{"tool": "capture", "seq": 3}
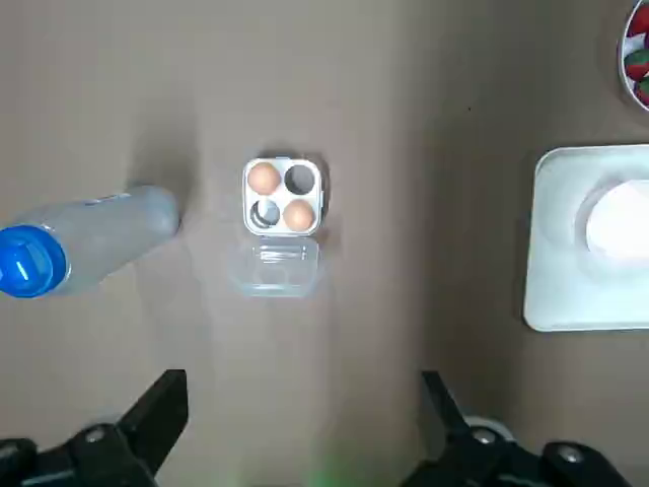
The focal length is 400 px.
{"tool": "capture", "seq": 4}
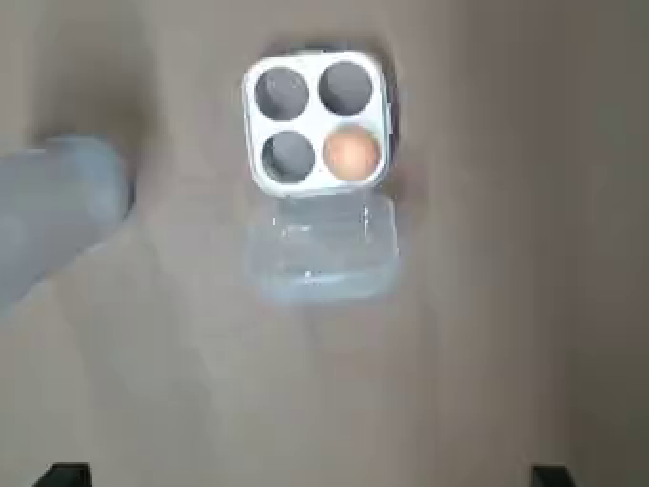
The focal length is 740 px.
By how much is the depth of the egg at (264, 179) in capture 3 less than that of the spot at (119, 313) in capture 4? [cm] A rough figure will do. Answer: 12 cm
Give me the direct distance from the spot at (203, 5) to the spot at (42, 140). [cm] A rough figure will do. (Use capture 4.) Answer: approx. 16 cm
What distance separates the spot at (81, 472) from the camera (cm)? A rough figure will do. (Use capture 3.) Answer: approx. 8 cm
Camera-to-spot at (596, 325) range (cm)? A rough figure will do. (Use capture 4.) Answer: approx. 60 cm
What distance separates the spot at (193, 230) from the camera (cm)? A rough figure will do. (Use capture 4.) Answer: approx. 60 cm
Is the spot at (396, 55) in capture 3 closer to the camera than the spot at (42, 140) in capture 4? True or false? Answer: true
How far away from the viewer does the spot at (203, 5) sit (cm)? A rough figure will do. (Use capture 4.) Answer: approx. 56 cm
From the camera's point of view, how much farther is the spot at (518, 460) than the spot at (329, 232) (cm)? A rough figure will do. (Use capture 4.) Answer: approx. 11 cm
